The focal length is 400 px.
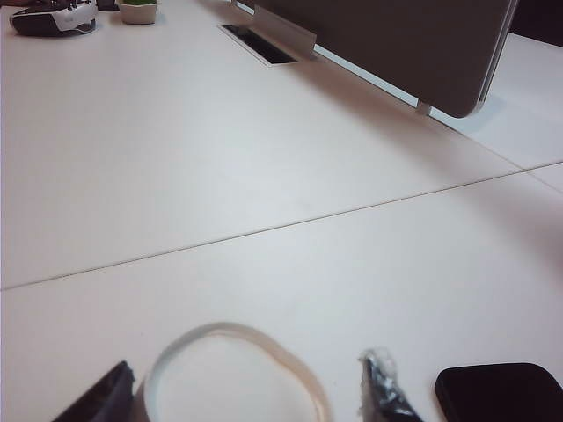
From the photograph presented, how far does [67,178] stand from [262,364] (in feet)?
1.036

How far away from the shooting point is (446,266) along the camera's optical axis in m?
0.359

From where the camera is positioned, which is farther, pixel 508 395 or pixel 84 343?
pixel 84 343

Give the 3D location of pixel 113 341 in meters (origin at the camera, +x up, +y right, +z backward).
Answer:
(-0.091, -0.119, -0.277)

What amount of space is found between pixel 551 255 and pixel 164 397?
1.178 ft

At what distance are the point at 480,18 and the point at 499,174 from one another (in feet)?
0.660

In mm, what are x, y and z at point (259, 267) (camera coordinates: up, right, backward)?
(-50, -24, -343)

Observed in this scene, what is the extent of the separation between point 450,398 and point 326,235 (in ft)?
0.577

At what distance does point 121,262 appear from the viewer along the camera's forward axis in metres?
0.343

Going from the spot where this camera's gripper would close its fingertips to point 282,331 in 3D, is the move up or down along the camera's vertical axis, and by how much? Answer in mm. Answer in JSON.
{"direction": "down", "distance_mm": 52}

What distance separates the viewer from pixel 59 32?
907mm

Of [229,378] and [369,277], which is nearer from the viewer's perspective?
[229,378]

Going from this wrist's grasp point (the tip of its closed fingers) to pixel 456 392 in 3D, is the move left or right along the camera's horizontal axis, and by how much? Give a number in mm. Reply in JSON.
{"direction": "right", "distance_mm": 116}

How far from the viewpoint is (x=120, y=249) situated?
354 mm

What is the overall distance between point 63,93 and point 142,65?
18.4 centimetres

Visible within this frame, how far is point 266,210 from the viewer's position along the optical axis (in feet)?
1.356

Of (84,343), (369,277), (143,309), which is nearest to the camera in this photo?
(84,343)

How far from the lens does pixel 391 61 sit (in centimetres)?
67.9

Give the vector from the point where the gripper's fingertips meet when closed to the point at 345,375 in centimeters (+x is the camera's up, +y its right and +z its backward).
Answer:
(-7.3, 4.8, -17.0)

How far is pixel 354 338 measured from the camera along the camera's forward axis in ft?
0.953

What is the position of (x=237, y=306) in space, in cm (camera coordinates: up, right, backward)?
(-7.4, -3.8, -30.8)

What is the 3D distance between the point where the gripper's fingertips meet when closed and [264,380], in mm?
180

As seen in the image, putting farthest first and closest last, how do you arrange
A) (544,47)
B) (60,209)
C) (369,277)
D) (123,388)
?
1. (544,47)
2. (60,209)
3. (369,277)
4. (123,388)

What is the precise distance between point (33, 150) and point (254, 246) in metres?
0.321

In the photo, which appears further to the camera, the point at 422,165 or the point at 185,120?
the point at 185,120

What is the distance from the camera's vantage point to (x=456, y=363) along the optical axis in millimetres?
278

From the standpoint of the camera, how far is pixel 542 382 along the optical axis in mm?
259
